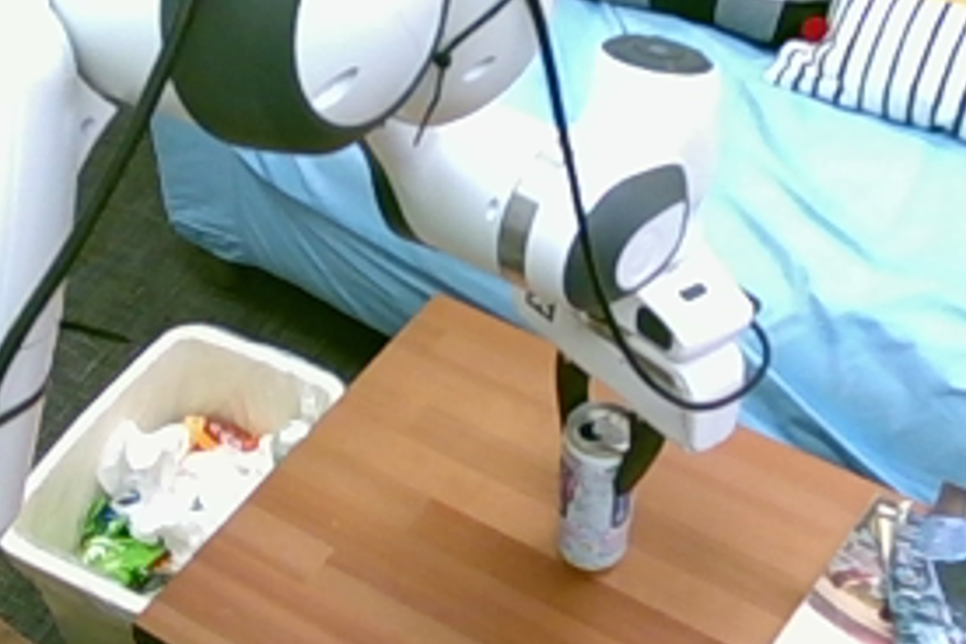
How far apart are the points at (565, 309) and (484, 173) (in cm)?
20.8
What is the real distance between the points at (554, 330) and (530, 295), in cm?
3.3
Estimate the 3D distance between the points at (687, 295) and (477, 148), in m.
0.175
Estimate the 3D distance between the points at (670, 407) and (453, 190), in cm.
22.5
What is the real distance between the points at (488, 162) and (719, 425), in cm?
24.6
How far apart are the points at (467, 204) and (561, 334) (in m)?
0.219
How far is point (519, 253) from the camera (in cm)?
79.9
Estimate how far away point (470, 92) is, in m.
0.601
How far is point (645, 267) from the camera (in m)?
0.808
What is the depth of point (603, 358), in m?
0.968
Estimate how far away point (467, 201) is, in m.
0.808
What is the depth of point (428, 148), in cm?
81.2
